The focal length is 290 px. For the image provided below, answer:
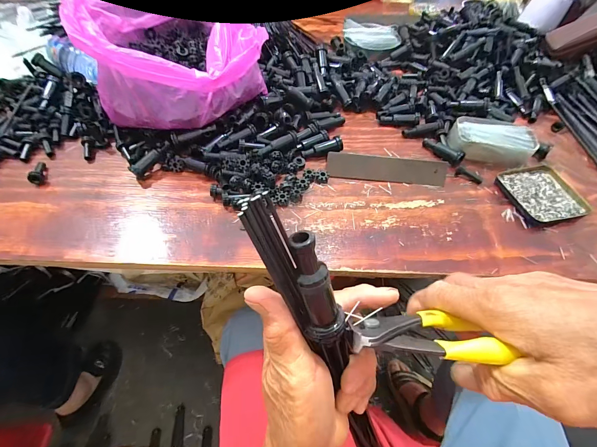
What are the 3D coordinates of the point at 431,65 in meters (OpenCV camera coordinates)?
(0.271, -0.322, 0.594)

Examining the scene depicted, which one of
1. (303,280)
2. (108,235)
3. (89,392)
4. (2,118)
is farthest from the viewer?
(89,392)

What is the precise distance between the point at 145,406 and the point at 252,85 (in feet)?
3.070

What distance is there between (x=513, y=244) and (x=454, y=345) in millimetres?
286

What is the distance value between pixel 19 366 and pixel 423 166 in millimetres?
1076

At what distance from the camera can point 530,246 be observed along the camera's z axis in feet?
1.245

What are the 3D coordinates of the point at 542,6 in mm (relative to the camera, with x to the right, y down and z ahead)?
(514, -457, 616)

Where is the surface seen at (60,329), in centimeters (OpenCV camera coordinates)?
(-74.2, 33.0, 91.3)

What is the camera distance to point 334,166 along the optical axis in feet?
1.433

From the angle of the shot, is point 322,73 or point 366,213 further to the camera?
point 322,73

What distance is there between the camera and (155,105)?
396 mm

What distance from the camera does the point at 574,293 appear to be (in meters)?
0.157

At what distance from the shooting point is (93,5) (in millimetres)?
380

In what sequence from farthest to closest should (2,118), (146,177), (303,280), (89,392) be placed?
(89,392), (2,118), (146,177), (303,280)

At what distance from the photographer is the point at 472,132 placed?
456mm

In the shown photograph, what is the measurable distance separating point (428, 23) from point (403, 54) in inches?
4.63

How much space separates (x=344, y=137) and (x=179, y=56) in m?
0.299

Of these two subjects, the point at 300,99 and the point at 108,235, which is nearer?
the point at 108,235

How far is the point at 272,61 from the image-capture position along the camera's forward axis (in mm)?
561

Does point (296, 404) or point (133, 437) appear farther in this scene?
point (133, 437)

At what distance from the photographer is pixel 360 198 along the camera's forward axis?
41.6 cm

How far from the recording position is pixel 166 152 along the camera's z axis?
431mm

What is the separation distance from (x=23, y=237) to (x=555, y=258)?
0.660 meters
